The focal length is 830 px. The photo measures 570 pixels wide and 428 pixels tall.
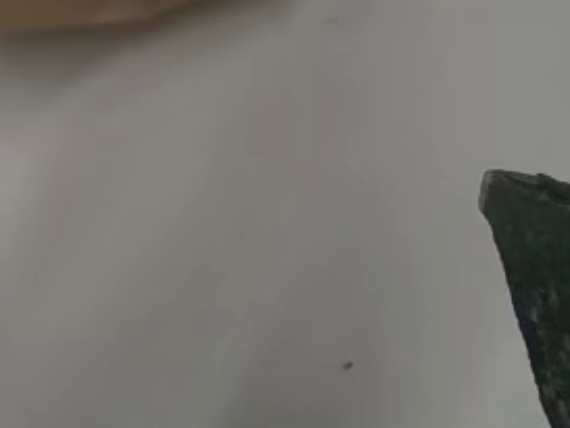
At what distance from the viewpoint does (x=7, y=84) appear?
195 millimetres

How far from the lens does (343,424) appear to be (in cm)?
17.0

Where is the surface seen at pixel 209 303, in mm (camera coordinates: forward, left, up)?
(177, 16, -19)

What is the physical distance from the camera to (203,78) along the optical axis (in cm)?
20.7

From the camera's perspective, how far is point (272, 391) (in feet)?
0.56

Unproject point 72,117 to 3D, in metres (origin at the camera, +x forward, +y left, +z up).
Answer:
(0.194, 0.051, 0.023)

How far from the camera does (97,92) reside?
19.9 cm

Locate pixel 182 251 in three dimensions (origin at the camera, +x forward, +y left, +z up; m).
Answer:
(0.182, 0.023, -0.008)

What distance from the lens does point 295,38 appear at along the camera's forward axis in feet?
0.72

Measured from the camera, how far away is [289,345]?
17.5 centimetres

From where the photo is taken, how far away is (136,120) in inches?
7.76

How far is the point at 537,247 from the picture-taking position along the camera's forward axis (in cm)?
9.8
